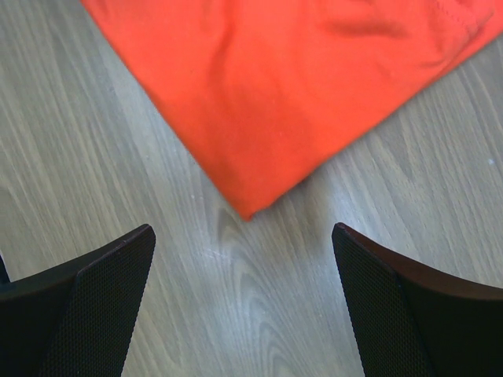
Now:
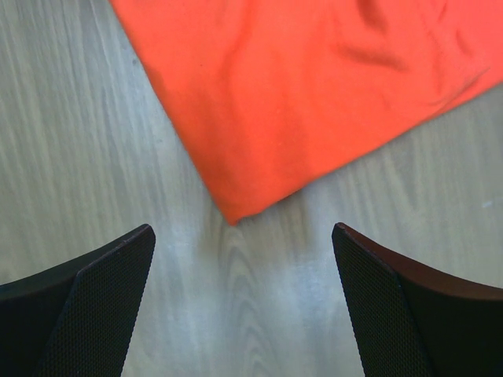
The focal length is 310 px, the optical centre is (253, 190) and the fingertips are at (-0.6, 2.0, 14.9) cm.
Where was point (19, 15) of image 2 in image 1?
[5, 70]
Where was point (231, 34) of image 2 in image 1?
[215, 36]
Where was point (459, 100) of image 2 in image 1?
[465, 53]
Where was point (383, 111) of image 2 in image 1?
[382, 81]
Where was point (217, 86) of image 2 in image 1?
[210, 88]
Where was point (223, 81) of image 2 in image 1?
[215, 82]
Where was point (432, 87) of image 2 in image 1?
[431, 46]
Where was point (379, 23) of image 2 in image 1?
out of view
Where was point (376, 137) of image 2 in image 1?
[378, 110]
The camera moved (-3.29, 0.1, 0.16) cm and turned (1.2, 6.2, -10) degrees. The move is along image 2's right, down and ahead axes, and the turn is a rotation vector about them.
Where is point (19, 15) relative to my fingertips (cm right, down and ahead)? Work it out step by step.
Same point in image 1: (5, 70)
Lens distortion: small
Corrected for the turn = (5, 70) rotated by (-1.2, -6.2, 10) degrees = (-25, 19)
Parallax in x = -25 - 19 = -44 px
Pixels from centre = -25 - 253 = -278 px
Depth = (focal length × move right - pixels from centre × move ahead) / parallax = (310 × (-3.29) - (-278) × 0.16) / (-44) = (-1019.9 - (-44.48)) / (-44) = -975.42 / (-44) = 22.2 cm
Right of the camera ≈ -17.0 cm
Down from the camera ≈ -12.7 cm
Offset = (right, down, depth) - fingertips = (-17.0, -12.7, 22.2) - (-0.6, 2.0, 14.9) = (-16.4, -14.7, 7.3) cm
If I closed now, would that point be between the fingertips? no
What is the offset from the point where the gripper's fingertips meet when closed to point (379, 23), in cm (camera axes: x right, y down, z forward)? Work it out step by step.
Same point in image 1: out of view, so can't triangulate
Estimated depth ≈ 19.9 cm
Right of the camera ≈ 8.2 cm
Down from the camera ≈ -10.9 cm
Offset = (right, down, depth) - fingertips = (8.2, -10.9, 19.9) - (-0.6, 2.0, 14.9) = (8.8, -12.9, 5.0) cm
If I closed now, would that point be between the fingertips? no
